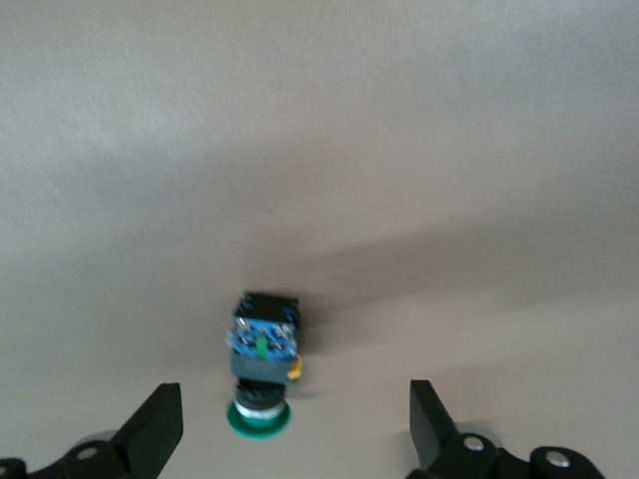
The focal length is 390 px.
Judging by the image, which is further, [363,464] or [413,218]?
[363,464]

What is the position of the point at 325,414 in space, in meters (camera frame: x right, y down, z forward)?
(0.002, 0.113, 0.254)

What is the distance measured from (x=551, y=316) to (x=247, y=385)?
0.177 meters

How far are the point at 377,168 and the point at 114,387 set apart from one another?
0.729 ft

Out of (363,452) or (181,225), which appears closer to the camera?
(181,225)

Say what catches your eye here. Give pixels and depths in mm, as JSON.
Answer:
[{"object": "green button", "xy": [261, 371], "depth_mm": 209}]

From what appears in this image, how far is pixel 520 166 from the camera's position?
18.9 centimetres

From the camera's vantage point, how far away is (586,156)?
0.185m

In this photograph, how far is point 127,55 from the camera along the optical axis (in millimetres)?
180

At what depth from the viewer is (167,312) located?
23.2cm

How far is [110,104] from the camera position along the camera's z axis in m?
0.189

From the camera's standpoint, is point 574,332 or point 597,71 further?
point 574,332

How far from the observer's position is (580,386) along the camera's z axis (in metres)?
0.234

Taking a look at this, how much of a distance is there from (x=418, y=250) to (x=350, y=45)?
10.7 centimetres

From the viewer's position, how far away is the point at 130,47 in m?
0.179

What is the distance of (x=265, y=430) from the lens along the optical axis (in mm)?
222

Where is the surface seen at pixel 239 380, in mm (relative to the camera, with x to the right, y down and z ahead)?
(-47, 77, 218)

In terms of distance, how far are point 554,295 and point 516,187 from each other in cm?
6.9
